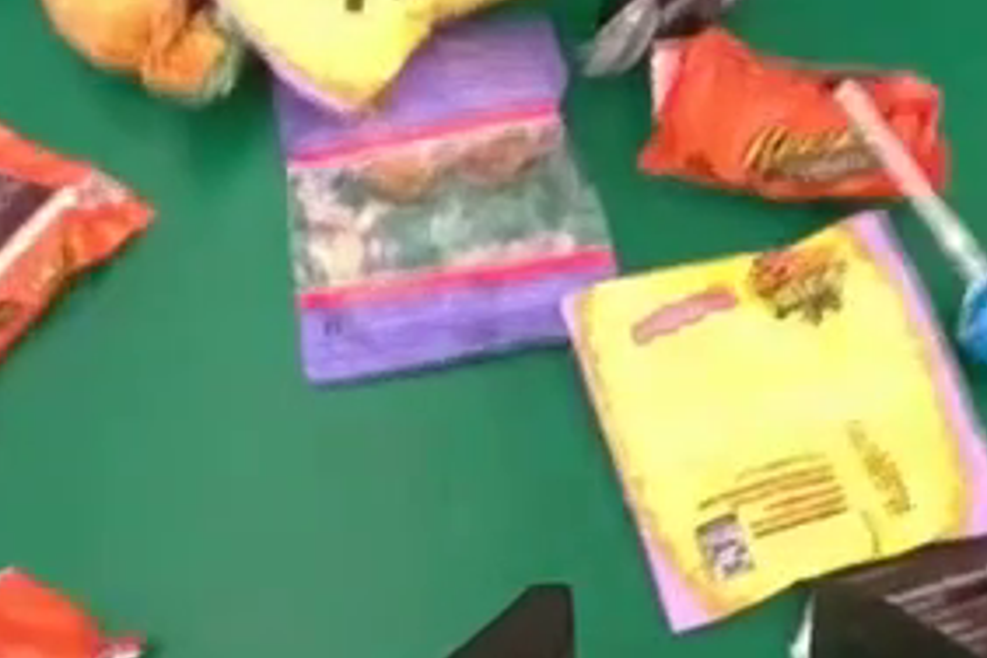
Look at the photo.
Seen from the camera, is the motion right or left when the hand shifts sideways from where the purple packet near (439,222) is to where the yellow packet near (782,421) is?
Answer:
Right
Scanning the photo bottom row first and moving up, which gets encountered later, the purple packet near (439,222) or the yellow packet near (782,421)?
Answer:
The purple packet
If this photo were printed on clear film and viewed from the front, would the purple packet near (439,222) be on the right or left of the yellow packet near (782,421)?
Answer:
Left
